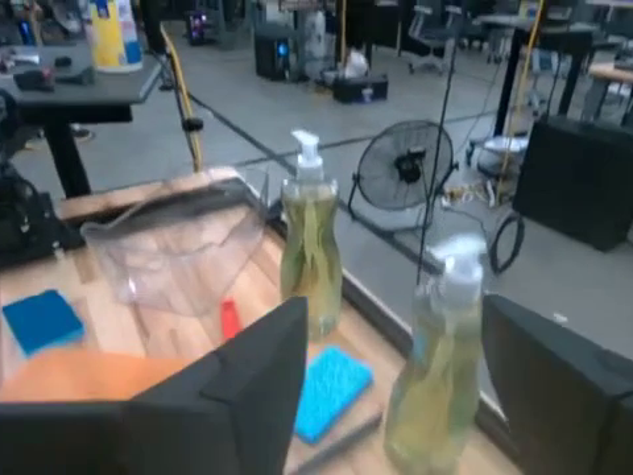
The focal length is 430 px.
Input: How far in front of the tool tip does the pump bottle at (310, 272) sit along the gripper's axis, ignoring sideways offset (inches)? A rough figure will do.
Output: 14 inches
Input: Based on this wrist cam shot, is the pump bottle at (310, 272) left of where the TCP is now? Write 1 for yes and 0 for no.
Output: 1
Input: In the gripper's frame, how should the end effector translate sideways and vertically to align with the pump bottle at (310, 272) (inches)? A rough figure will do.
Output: 3 inches to the left, then 6 inches down
